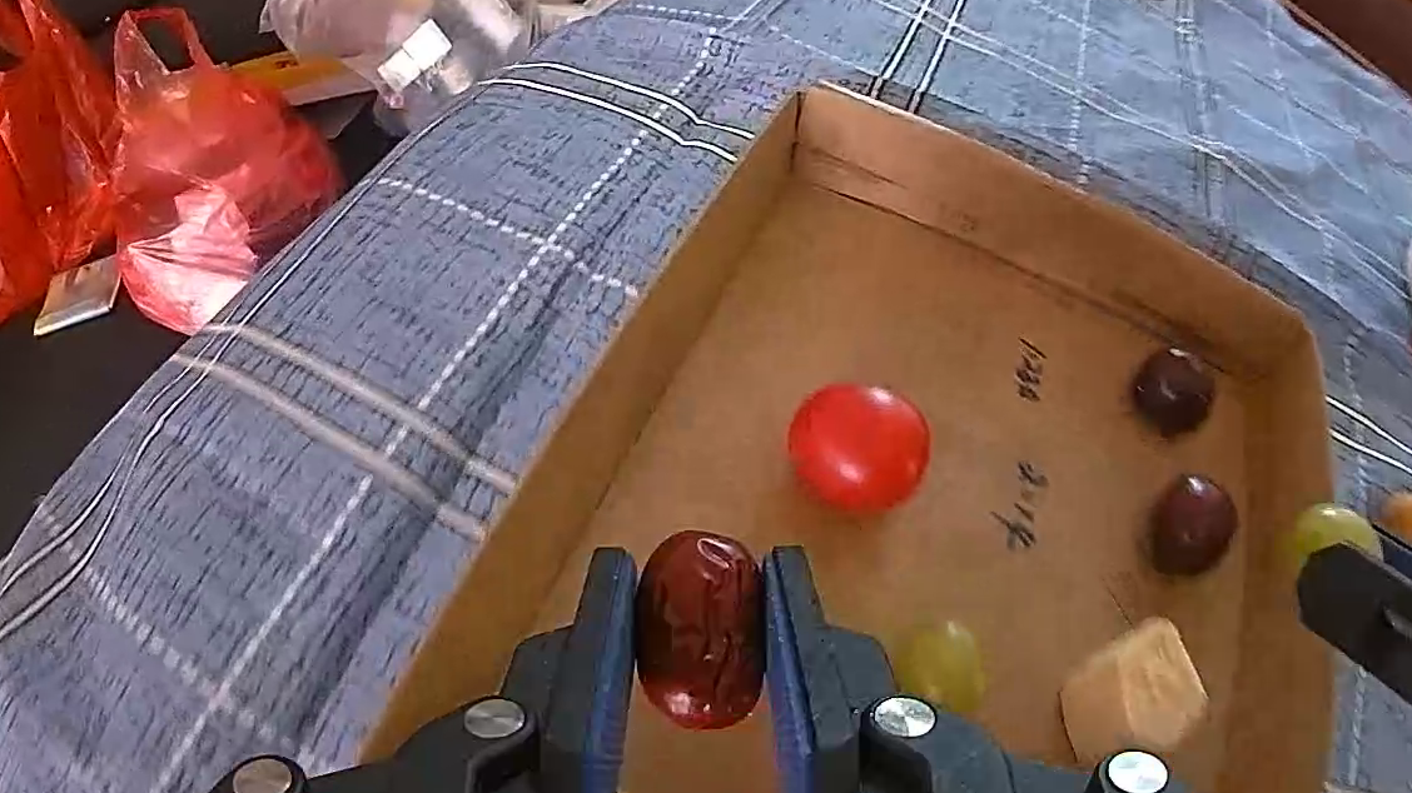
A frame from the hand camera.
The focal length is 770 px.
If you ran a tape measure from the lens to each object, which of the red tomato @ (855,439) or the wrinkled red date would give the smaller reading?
the wrinkled red date
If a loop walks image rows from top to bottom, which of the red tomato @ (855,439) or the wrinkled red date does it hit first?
the red tomato
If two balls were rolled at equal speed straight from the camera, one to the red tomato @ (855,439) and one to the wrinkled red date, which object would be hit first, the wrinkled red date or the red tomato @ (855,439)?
the wrinkled red date
